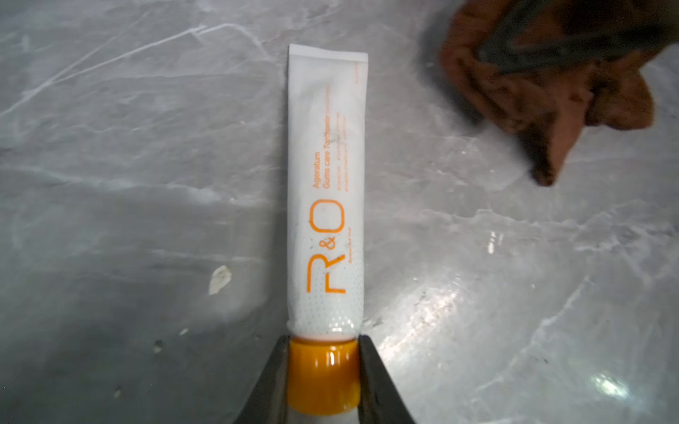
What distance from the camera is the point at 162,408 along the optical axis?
101 millimetres

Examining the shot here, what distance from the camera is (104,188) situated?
4.64 inches

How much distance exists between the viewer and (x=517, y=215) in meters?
0.141

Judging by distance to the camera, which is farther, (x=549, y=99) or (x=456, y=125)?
(x=456, y=125)

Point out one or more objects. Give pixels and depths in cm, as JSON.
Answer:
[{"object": "toothpaste tube", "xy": [327, 190], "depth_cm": 10.7}]

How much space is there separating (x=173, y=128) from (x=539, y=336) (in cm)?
22.4

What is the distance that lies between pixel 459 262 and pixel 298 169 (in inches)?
3.92

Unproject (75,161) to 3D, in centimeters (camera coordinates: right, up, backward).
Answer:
(-12.8, 2.4, -11.9)

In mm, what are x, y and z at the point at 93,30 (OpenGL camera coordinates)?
(-136, 99, -136)

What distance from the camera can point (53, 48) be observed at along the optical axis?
131mm

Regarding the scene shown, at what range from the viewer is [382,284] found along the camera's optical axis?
0.123 meters

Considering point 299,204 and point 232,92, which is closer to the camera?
point 299,204

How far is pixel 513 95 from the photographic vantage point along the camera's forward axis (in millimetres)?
122

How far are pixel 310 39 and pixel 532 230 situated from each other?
176 millimetres

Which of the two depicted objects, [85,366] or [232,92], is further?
[232,92]

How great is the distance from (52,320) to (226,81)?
0.136 metres

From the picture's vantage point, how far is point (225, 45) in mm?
144

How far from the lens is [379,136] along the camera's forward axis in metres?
0.142
